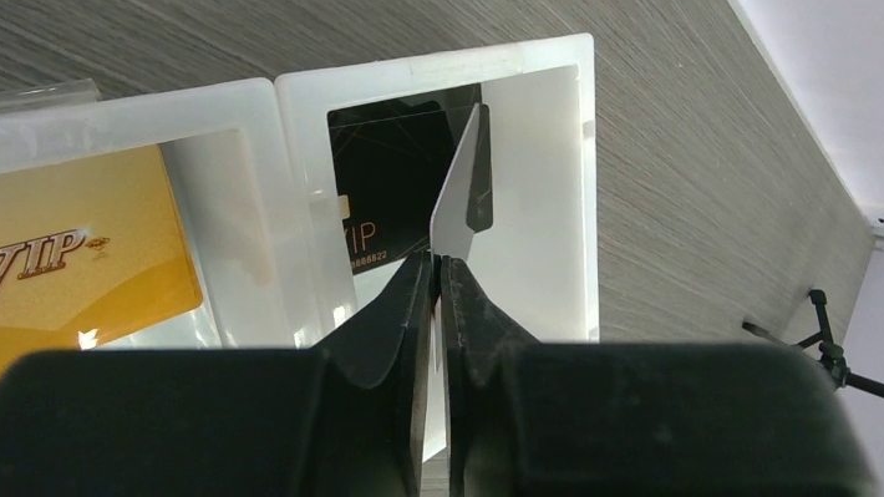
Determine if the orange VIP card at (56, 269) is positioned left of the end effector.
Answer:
Yes.
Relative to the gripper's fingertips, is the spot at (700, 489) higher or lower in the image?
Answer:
The spot at (700, 489) is lower in the image.
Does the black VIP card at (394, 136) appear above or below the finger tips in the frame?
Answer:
The black VIP card at (394, 136) appears above the finger tips in the frame.
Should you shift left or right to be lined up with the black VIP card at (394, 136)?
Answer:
Going by the photo, left.
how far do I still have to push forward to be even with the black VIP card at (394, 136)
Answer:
The black VIP card at (394, 136) is 6.0 centimetres ahead.
